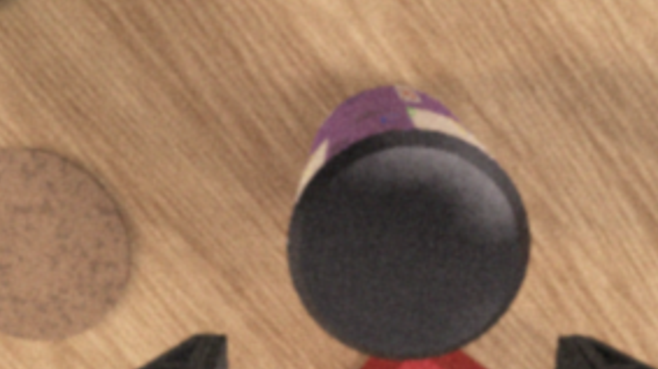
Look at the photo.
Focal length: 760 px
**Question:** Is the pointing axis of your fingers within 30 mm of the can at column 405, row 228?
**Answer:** Yes

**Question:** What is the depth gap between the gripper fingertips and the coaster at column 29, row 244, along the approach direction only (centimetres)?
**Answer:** 17.4 cm ahead.

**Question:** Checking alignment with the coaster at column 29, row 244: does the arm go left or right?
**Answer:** left

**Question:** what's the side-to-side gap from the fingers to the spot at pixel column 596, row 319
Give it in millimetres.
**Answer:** 103 mm to the right, approximately.

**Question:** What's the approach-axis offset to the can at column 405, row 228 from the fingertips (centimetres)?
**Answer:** Approx. 5.4 cm.

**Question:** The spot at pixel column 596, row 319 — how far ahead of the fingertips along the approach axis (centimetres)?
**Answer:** Approximately 17.4 cm.

